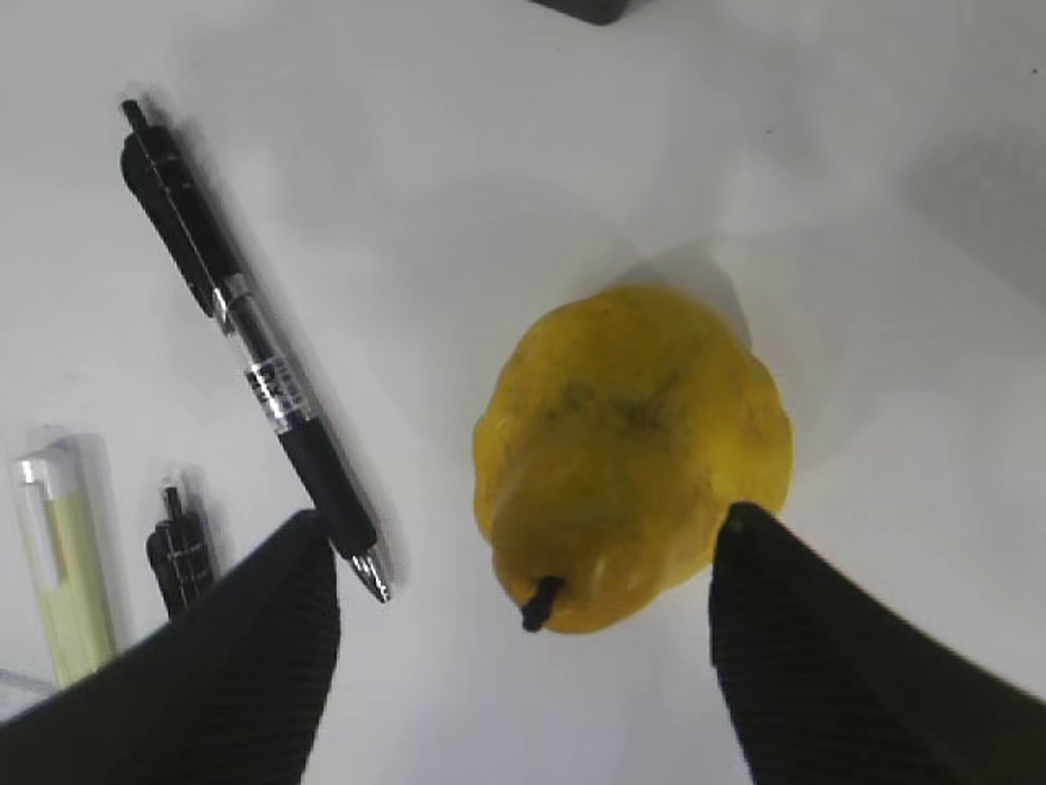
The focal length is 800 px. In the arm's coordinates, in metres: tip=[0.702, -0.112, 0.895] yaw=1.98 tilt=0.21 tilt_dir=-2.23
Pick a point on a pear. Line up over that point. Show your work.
Pear: pixel (630, 448)
Where the gripper would land: (530, 468)
Offset right in the image ≈ 0.018 m
Offset up in the image ≈ 0.002 m
Image right, in the arm's axes = (cos(yaw), sin(yaw)) = (cos(1.98), sin(1.98)) = (-0.398, 0.917)
Image up, in the arm's axes = (-sin(yaw), cos(yaw)) = (-0.917, -0.398)
Move = offset right × image right + offset up × image up = 0.018 × (-0.398, 0.917) + 0.002 × (-0.917, -0.398) = (-0.009, 0.016) m
Target = tip + move = (0.702, -0.112) + (-0.009, 0.016) = (0.693, -0.096) m
Length of the move = √((-0.009)² + 0.016²) = 0.018 m
Lined up before the move (within 0.02 m)? 0.018 < 0.02, so yes
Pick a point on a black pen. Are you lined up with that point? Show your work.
Black pen: pixel (245, 352)
Where the gripper would land: (530, 468)
Offset right in the image ≈ -0.081 m
Offset up in the image ≈ 0.005 m
Image right, in the arm's axes = (cos(yaw), sin(yaw)) = (cos(1.98), sin(1.98)) = (-0.398, 0.917)
Image up, in the arm's axes = (-sin(yaw), cos(yaw)) = (-0.917, -0.398)
Move = offset right × image right + offset up × image up = -0.081 × (-0.398, 0.917) + 0.005 × (-0.917, -0.398) = (0.028, -0.076) m
Target = tip + move = (0.702, -0.112) + (0.028, -0.076) = (0.730, -0.188) m
Length of the move = √(0.028² + (-0.076)²) = 0.081 m
Lined up (within 0.02 m)? 0.081 ≥ 0.02, so no
